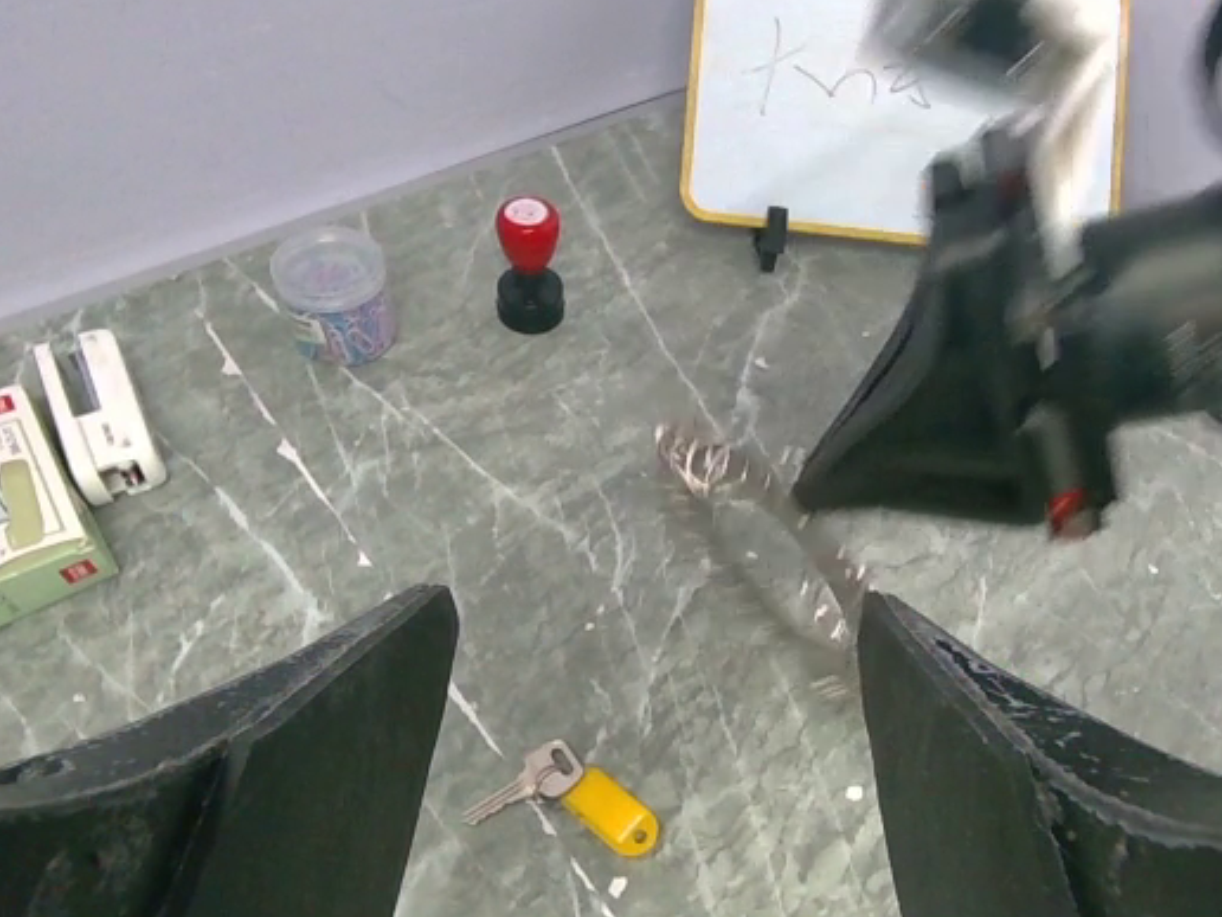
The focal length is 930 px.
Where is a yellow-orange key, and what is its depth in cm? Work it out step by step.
Location: (595, 799)
Edges: (557, 771), (652, 845)
Span in the image = sqrt((652 - 557)**2 + (845 - 771)**2) = 120 px
Real span ~ 5.2 cm
Distance = focal length * real span / span in the image = 930 * 5.2 / 120 = 40.3 cm
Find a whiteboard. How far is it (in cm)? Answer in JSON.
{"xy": [818, 136], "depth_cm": 61.5}
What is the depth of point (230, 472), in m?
0.481
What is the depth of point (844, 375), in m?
0.571
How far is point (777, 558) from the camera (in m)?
0.481
